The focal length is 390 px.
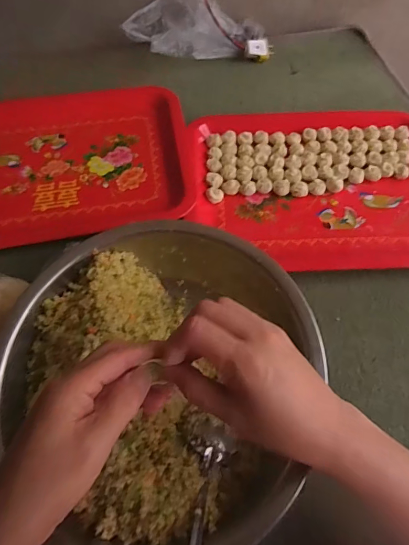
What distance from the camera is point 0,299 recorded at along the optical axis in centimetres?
41.0

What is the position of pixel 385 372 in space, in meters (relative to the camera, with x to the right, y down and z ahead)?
(0.188, 0.098, 0.421)

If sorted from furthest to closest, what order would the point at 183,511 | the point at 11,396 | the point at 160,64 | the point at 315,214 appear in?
the point at 160,64 → the point at 315,214 → the point at 11,396 → the point at 183,511

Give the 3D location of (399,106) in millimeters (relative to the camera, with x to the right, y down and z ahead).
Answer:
(334, -287, 617)

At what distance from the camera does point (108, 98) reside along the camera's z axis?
1.958 feet

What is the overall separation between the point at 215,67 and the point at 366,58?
28.2 cm

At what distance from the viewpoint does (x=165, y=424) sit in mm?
347

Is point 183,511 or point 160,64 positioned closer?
point 183,511

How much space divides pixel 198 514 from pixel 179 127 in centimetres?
46.2

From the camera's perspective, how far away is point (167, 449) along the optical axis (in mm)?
330

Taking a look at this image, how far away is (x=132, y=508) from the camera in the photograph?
321 millimetres

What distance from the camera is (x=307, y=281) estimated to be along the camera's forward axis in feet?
1.51

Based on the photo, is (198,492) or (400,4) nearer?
(198,492)

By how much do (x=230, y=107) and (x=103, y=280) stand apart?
377mm

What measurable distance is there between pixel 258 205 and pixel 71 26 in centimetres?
43.9

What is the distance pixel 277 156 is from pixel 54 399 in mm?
422

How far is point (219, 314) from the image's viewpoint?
10.80 inches

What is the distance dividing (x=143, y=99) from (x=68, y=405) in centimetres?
49.3

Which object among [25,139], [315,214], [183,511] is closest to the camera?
[183,511]

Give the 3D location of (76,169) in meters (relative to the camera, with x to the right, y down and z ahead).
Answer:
(-0.181, -0.152, 0.543)

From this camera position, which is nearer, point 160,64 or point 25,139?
point 25,139

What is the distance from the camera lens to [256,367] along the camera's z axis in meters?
0.25

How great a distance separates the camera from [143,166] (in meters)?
0.54
